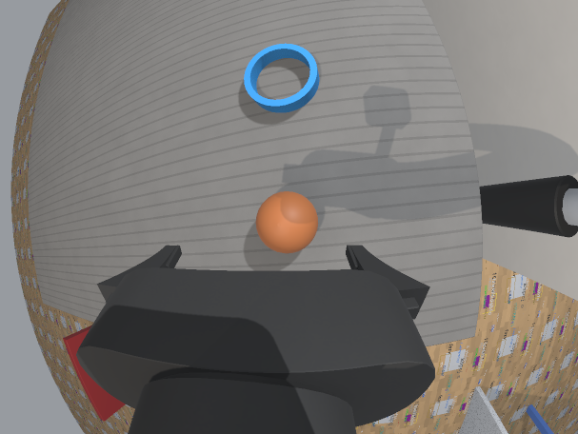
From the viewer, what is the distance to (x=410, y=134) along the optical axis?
0.27 meters

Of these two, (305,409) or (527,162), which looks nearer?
(305,409)

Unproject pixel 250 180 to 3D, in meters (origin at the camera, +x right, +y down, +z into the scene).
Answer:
(-0.048, -0.046, 0.310)

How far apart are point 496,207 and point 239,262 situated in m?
0.47

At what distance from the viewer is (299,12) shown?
0.28 meters

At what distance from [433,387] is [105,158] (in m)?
1.78

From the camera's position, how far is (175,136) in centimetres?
33.2

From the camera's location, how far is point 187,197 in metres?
0.33

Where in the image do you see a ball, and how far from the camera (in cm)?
(287, 222), 23.5 cm

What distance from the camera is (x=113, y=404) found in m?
1.07

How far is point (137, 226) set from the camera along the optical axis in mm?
356

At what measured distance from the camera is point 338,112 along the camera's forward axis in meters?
0.28

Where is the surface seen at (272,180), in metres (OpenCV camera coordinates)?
(-0.020, -0.045, 0.304)

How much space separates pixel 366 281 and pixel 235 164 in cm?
27.7

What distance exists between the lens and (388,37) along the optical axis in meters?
0.26

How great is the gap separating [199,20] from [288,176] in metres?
0.33

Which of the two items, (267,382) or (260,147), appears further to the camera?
(260,147)

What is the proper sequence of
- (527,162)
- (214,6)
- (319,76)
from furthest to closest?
1. (527,162)
2. (214,6)
3. (319,76)
